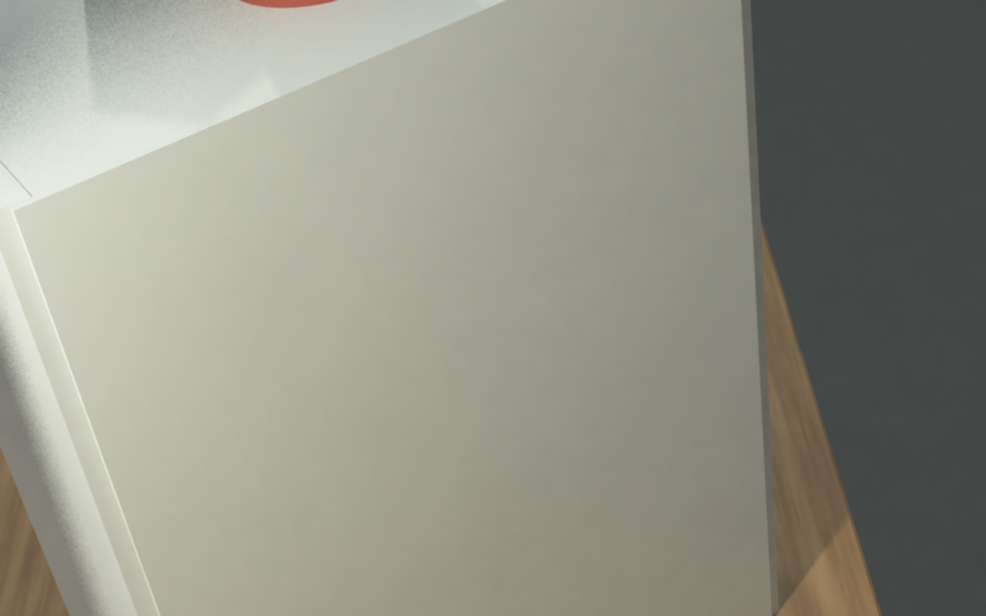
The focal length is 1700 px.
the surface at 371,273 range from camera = 66.6 cm
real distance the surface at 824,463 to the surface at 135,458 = 51.6 cm
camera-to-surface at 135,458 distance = 64.3 cm
